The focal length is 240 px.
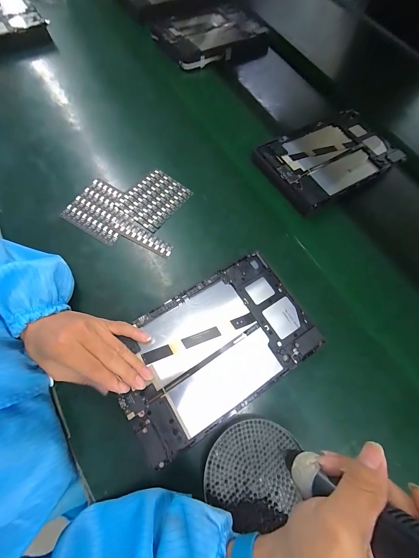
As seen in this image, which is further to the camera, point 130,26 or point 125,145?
point 125,145

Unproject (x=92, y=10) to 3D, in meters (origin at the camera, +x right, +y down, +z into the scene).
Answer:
(-0.283, -0.650, 0.575)

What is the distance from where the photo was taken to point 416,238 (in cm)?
47.8

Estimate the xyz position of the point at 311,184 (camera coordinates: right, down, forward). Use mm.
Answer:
(168, -156, 394)

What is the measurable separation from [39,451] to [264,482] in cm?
22.5

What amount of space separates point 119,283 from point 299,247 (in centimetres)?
27.3

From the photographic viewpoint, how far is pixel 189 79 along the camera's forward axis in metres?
0.549

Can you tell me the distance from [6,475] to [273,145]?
52.7cm

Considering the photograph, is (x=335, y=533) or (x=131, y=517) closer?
(x=335, y=533)

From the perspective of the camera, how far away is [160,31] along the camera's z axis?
50.8 cm

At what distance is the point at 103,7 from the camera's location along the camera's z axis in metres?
0.568

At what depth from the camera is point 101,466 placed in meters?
0.261

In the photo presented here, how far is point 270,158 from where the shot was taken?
414 mm

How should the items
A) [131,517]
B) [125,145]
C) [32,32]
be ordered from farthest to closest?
[125,145], [32,32], [131,517]

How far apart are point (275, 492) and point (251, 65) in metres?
0.781

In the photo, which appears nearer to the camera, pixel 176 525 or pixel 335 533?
pixel 335 533

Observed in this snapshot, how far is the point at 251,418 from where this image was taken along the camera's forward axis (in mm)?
277

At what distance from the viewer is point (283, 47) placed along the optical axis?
1.925 ft

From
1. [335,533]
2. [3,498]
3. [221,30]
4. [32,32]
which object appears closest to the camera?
[335,533]

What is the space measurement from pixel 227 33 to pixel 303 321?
27.06 inches

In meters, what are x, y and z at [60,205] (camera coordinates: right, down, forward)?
(-0.229, -0.113, 0.366)

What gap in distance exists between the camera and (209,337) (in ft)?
0.956

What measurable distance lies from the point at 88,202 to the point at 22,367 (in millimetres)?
245
